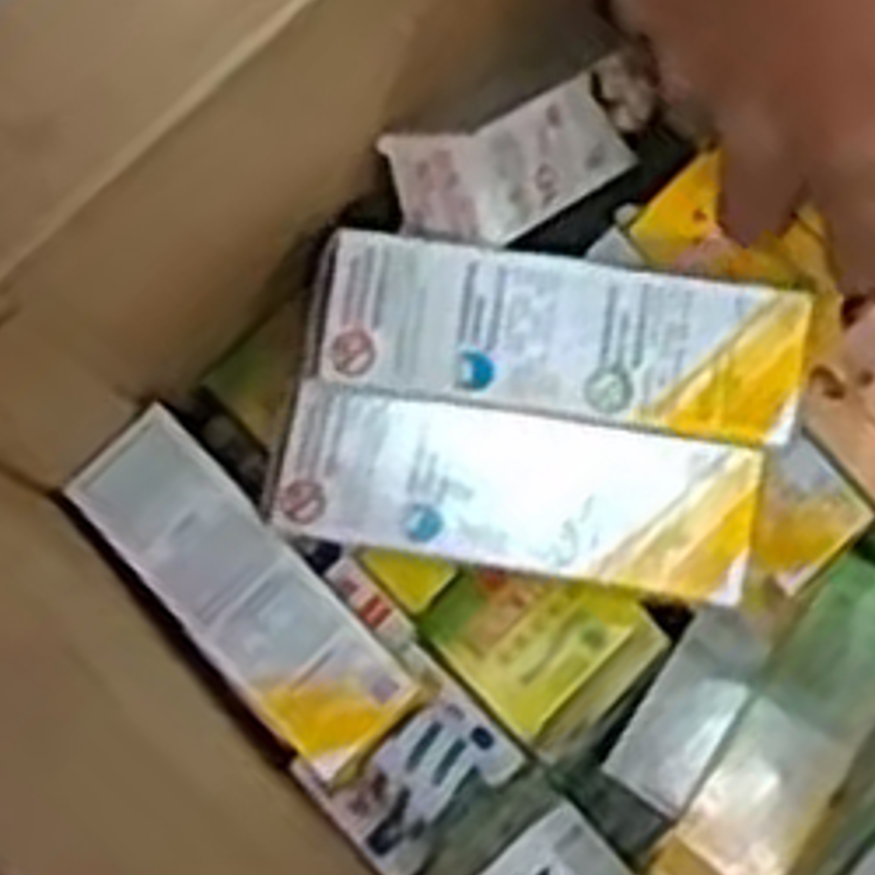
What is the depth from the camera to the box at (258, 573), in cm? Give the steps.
Edge pixels: (102, 448), (375, 743)
True span across the line of sight ~ 10.1 cm
Apparent span = sqrt((375 - 102)**2 + (743 - 448)**2) = 402 px
Focal length ~ 2310 px
Distance = focal length * true span / apparent span = 2310 * 10.1 / 402 = 58.0 cm
